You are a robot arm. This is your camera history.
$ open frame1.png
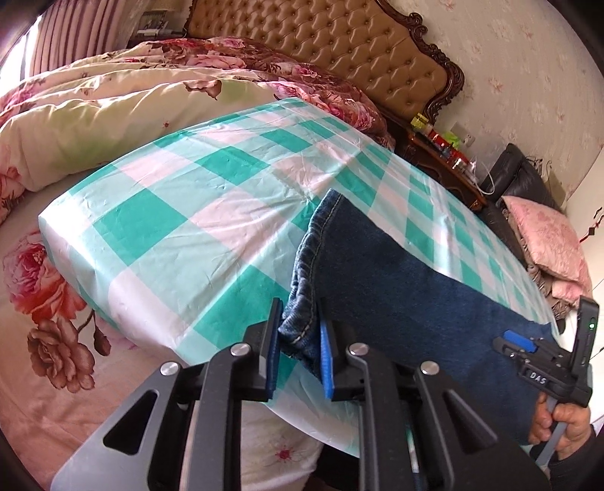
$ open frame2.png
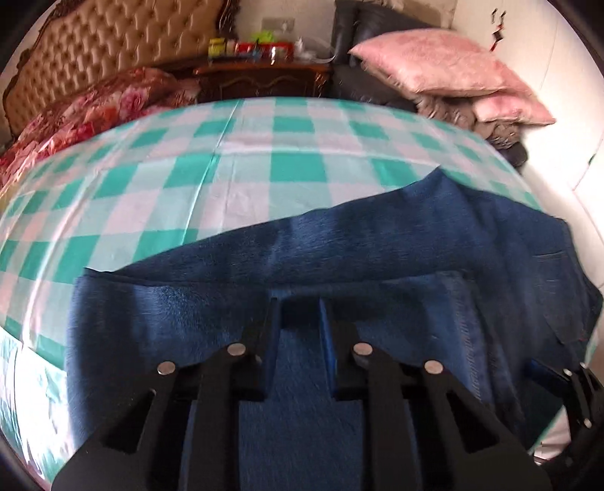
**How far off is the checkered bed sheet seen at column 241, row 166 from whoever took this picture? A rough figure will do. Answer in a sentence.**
In camera coordinates, the checkered bed sheet seen at column 241, row 166 has a depth of 24 centimeters.

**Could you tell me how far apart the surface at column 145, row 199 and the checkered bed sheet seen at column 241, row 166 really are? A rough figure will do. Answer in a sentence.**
A string stretched from the surface at column 145, row 199 to the checkered bed sheet seen at column 241, row 166 would measure 11 centimeters.

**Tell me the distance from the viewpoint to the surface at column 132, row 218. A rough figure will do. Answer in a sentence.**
Judging by eye, the surface at column 132, row 218 is 18 centimeters from the camera.

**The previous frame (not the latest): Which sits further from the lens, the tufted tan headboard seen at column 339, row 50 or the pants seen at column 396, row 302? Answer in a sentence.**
In terms of distance to the camera, between the pants seen at column 396, row 302 and the tufted tan headboard seen at column 339, row 50 the larger belongs to the tufted tan headboard.

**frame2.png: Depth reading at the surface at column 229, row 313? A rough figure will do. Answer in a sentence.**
The distance between the lens and the surface at column 229, row 313 is 13 centimeters.

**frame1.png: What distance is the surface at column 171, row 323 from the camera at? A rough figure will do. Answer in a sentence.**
The depth of the surface at column 171, row 323 is 11 centimeters.

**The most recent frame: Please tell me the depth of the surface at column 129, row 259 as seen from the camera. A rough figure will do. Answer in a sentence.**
The camera is separated from the surface at column 129, row 259 by 16 centimeters.

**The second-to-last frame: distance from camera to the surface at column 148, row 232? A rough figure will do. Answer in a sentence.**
Seen from the camera, the surface at column 148, row 232 lies at a depth of 14 centimeters.

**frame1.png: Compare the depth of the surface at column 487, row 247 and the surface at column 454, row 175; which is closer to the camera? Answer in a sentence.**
Measured from the camera, the closer of the surface at column 487, row 247 and the surface at column 454, row 175 is the surface at column 487, row 247.

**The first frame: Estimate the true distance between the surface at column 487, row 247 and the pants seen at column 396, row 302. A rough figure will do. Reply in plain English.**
Straight-line distance, the surface at column 487, row 247 to the pants seen at column 396, row 302: 43 centimeters.

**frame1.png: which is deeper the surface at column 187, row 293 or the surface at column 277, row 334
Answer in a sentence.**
Measured from the camera, the farther of the surface at column 187, row 293 and the surface at column 277, row 334 is the surface at column 187, row 293.

